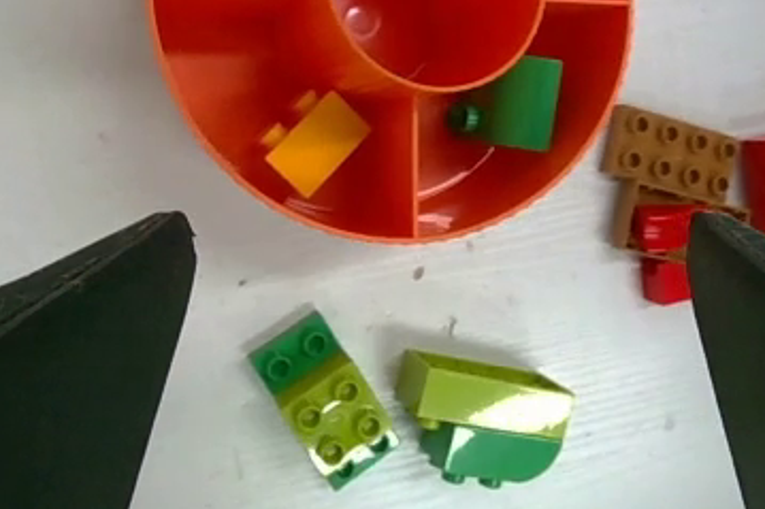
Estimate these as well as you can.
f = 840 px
Imagine sliding the green brick at 305,346 to where the yellow brick at 329,133 is: how far left/right, up/down and forward/back does it go, by the camera's axes? Measure in cm.
1.6 to the right / 8.0 up / 4.5 back
Estimate the width of the yellow brick at 329,133: is it below 0.8 cm?
No.
